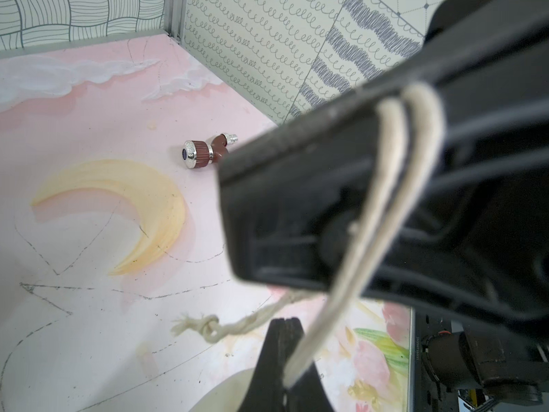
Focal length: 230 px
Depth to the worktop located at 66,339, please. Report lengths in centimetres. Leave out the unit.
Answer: 21.7
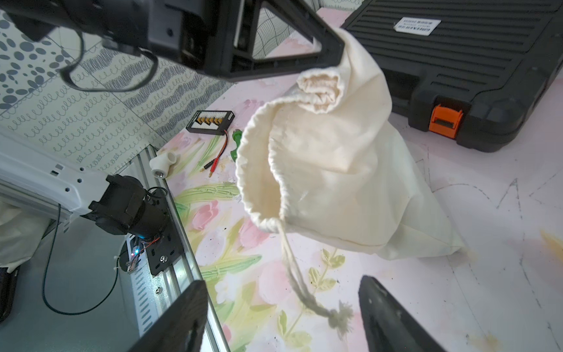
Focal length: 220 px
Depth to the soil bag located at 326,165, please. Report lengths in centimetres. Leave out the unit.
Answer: 15.1
